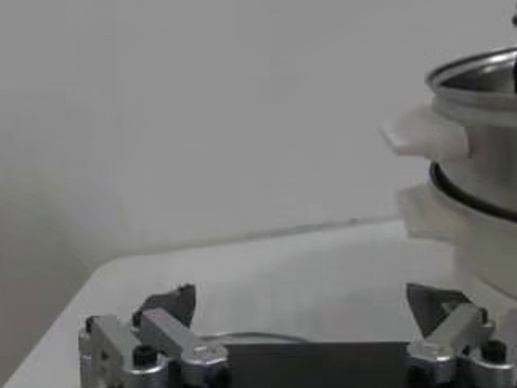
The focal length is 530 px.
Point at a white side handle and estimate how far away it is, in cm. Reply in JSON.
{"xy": [421, 133], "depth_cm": 33.1}
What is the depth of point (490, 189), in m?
0.31
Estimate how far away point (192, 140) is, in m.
0.69
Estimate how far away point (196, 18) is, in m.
0.65
